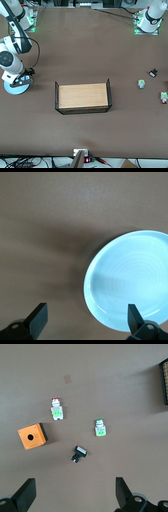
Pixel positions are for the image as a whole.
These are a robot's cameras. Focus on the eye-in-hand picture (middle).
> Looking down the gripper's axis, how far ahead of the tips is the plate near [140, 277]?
7.5 centimeters
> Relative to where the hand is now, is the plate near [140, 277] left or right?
Right
